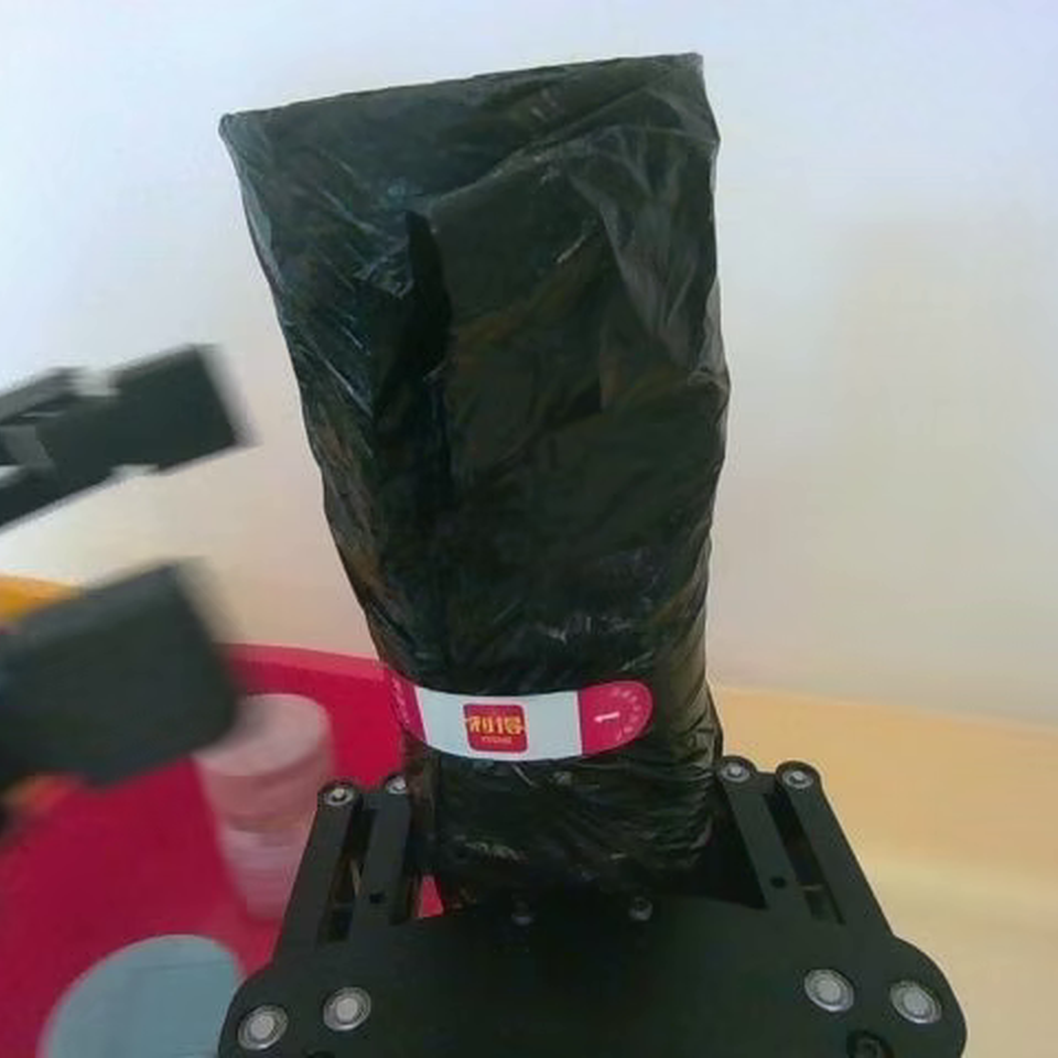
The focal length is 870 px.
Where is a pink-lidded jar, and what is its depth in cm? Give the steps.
Position in the image: (267, 772)
Opposite edges: (228, 866), (290, 694)
Apparent span = √((290 − 228)² + (866 − 694)²) = 183 px
Real span ≈ 7.0 cm
Depth = focal length × real span / apparent span = 870 × 7.0 / 183 = 33.3 cm
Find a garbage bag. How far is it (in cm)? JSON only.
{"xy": [488, 247], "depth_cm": 7.4}
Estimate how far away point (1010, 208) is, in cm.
30.7
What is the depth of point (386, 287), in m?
0.08
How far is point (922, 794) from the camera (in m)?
0.36
